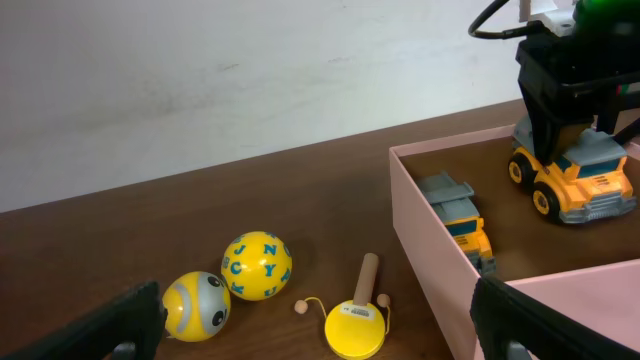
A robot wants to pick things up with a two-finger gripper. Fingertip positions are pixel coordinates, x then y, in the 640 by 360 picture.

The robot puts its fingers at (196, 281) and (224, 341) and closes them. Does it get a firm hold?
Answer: Yes

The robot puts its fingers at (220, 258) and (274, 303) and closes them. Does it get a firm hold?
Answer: Yes

